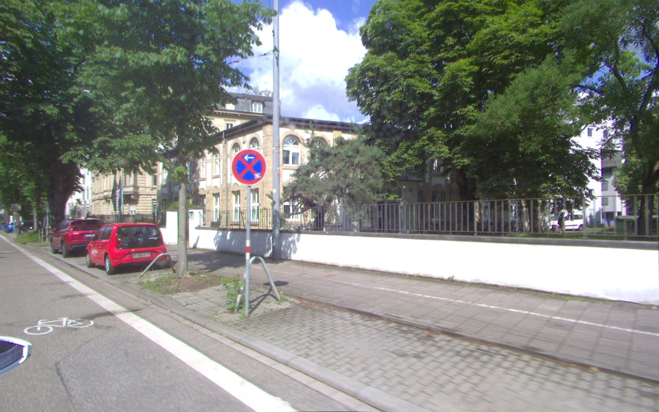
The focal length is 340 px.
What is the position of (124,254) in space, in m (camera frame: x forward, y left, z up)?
(9.85, 6.00, -1.20)

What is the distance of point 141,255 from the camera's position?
10.1 meters

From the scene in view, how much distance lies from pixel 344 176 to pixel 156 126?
10621 mm

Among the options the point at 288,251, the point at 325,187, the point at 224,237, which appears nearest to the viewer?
the point at 288,251

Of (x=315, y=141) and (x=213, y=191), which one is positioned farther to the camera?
(x=213, y=191)

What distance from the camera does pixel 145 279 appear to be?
8.04 metres

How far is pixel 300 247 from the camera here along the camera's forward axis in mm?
11068

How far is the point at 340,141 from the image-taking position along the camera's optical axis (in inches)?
716

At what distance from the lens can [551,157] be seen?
41.0ft

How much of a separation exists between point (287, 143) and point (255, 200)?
556cm

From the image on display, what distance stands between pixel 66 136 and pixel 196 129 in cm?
1334

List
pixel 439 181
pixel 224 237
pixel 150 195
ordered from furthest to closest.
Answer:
pixel 150 195 > pixel 439 181 > pixel 224 237

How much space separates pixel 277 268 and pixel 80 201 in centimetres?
7473

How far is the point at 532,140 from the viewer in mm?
11637

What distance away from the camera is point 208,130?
8.27m

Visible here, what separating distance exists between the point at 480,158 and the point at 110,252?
46.1 feet

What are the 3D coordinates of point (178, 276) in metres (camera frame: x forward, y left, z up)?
(7.90, 3.56, -1.44)

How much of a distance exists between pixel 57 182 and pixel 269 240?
1660cm

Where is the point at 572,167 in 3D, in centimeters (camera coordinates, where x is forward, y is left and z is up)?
(1245, -897, 161)

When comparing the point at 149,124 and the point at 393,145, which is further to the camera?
the point at 393,145

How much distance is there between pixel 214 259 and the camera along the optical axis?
471 inches

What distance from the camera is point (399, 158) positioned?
681 inches

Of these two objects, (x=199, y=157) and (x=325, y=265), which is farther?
(x=325, y=265)
